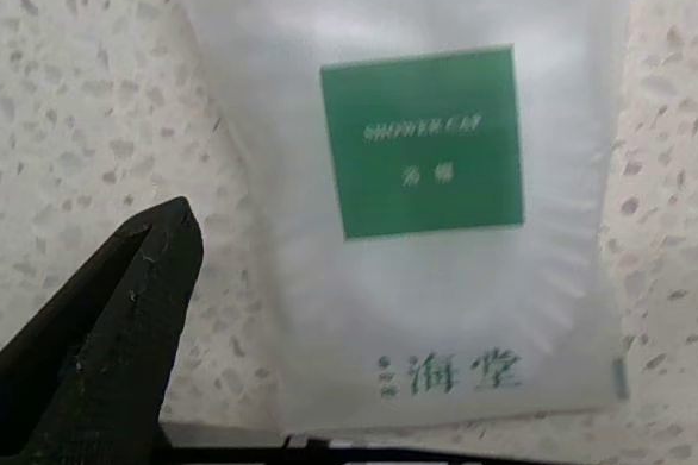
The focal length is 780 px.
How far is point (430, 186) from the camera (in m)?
0.122
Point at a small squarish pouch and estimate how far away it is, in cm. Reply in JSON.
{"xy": [419, 308], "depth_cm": 13.3}
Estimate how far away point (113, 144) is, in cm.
13.5
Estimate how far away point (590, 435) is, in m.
0.167
